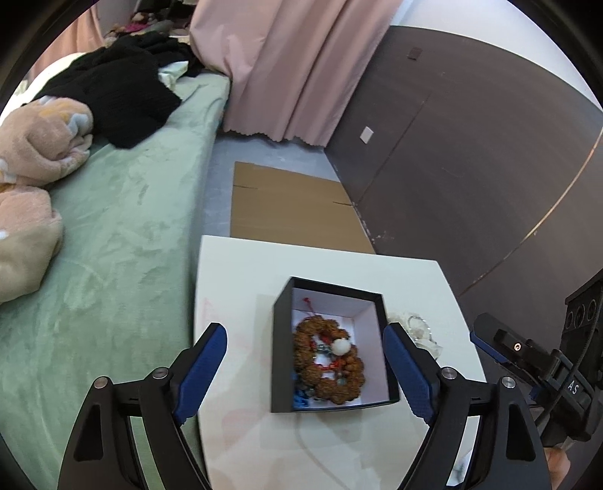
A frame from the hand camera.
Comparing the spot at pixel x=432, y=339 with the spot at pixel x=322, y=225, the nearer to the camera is the spot at pixel x=432, y=339.
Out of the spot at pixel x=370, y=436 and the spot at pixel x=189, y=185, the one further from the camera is the spot at pixel x=189, y=185.
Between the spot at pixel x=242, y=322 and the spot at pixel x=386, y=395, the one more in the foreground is the spot at pixel x=386, y=395.
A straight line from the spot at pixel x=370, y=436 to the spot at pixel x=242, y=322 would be 18 cm long.
